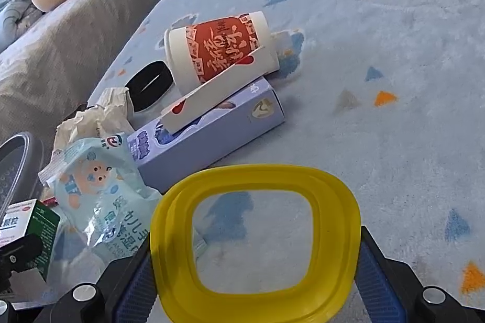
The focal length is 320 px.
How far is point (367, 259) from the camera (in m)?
0.09
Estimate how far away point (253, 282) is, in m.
0.16
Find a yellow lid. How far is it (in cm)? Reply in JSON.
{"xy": [208, 314], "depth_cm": 10.6}
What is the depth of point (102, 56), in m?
0.91
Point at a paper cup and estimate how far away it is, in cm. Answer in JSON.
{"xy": [199, 52], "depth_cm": 23.2}
